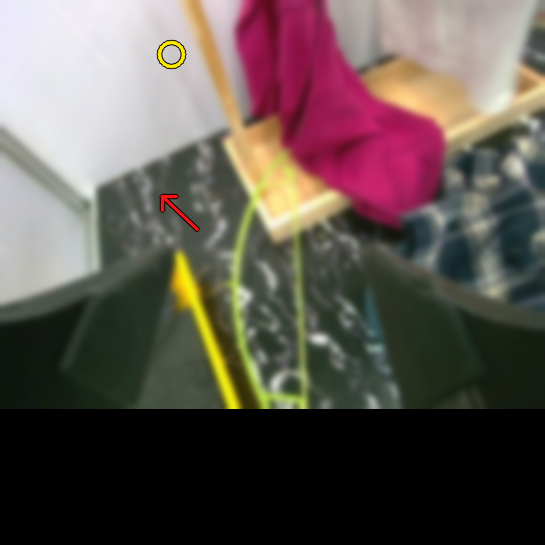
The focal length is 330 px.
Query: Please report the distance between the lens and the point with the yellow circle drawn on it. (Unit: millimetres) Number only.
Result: 624
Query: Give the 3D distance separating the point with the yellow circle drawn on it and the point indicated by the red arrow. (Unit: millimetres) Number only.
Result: 282
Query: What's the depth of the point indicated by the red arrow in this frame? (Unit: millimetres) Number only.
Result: 710
